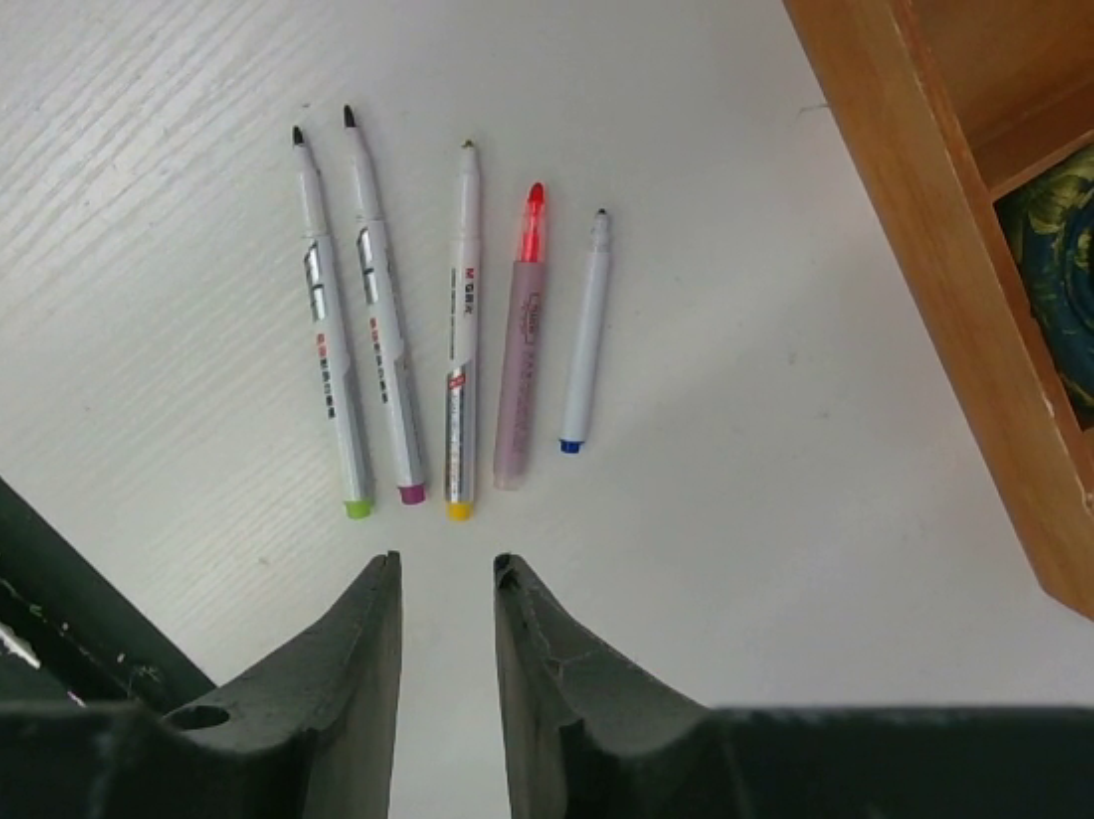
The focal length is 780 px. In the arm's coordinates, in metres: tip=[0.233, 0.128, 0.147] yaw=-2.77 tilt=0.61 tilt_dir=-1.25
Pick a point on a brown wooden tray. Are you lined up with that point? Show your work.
Brown wooden tray: pixel (945, 259)
Spot straight below the gripper: (437, 420)
Offset right in the picture ~ 0.160 m
Offset up in the picture ~ 0.057 m
Picture right, in the arm's axes = (cos(yaw), sin(yaw)) = (cos(-2.77), sin(-2.77)) = (-0.932, -0.363)
Picture up, in the arm's axes = (-sin(yaw), cos(yaw)) = (0.363, -0.932)
Move = offset right * picture right + offset up * picture up = 0.160 * (-0.932, -0.363) + 0.057 * (0.363, -0.932) = (-0.128, -0.111) m
Target = tip + move = (0.233, 0.128) + (-0.128, -0.111) = (0.105, 0.017) m
Distance to move = sqrt((-0.128)**2 + (-0.111)**2) = 0.169 m
Lined up (within 0.02 m)? 0.169 >= 0.02, so no
